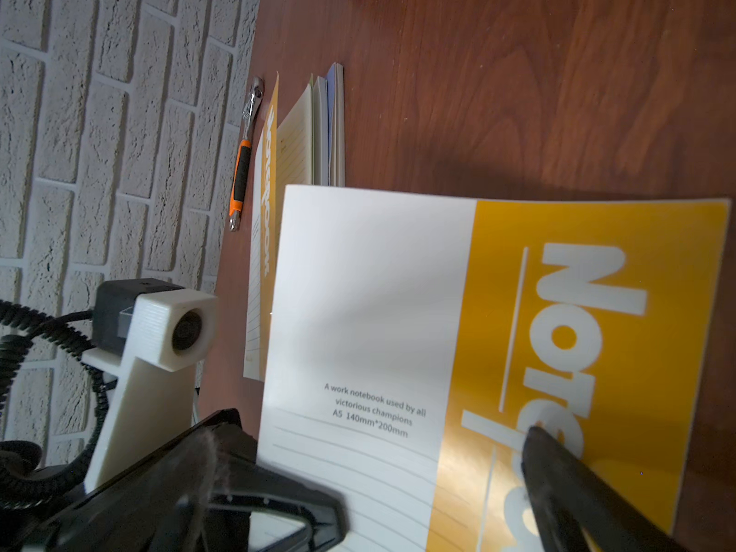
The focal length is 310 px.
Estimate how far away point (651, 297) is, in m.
0.082
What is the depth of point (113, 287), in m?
0.143
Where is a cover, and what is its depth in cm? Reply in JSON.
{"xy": [372, 296], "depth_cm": 12.2}
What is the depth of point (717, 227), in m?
0.074
